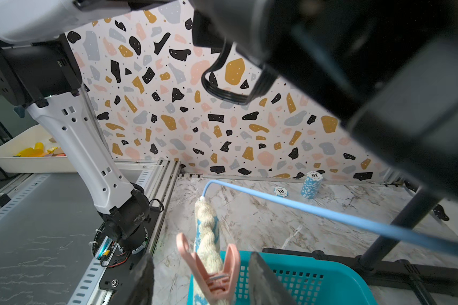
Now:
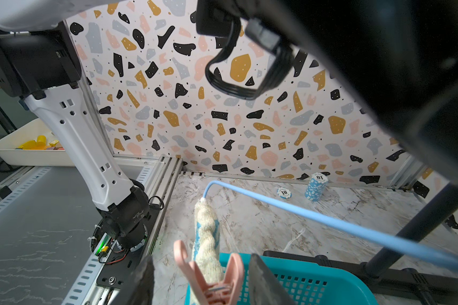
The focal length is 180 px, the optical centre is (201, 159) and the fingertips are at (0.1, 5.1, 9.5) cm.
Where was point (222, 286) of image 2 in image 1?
[222, 275]
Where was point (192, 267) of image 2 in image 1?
[193, 257]
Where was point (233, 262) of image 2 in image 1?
[230, 251]
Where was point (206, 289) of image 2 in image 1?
[208, 278]
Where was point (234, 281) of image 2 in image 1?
[232, 268]
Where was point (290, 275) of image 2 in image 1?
[288, 269]
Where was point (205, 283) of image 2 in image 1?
[206, 273]
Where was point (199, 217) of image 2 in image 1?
[199, 215]
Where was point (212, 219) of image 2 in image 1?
[211, 216]
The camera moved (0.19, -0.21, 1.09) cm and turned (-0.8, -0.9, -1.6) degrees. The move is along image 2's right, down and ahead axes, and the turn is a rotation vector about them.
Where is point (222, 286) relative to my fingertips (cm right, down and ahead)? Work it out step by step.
In image 1: (222, 275)
Lens distortion: small
With the camera's turn undone = (222, 275) rotated by (0.8, 0.9, 1.6) degrees = (221, 272)
Disparity in y = 272 - 286 = -14 px
Pixels from centre = 272 - 159 = 113 px
Depth = (focal length * move down - pixels from centre * move ahead) / disparity = (180 * (-0.21) - 113 * 1.09) / (-14) = (-37.8 - 123.17) / (-14) = -160.97 / (-14) = 11.5 cm
Right of the camera ≈ 1.4 cm
Down from the camera ≈ 7.6 cm
From the fingertips = (right, down, depth) - fingertips = (1.4, 7.6, 11.5) - (0.1, 5.1, 9.5) = (1.3, 2.5, 2.0) cm
Between the fingers? no
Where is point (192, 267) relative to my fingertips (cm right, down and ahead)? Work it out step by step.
In image 1: (193, 257)
Lens distortion: small
With the camera's turn undone = (193, 257) rotated by (0.8, 0.9, 1.6) degrees = (193, 253)
Disparity in y = 253 - 267 = -14 px
Pixels from centre = 253 - 159 = 94 px
Depth = (focal length * move down - pixels from centre * move ahead) / disparity = (180 * (-0.21) - 94 * 1.09) / (-14) = (-37.8 - 102.46) / (-14) = -140.26 / (-14) = 10.0 cm
Right of the camera ≈ -0.5 cm
Down from the camera ≈ 5.6 cm
From the fingertips = (right, down, depth) - fingertips = (-0.5, 5.6, 10.0) - (0.1, 5.1, 9.5) = (-0.6, 0.5, 0.5) cm
Between the fingers? yes
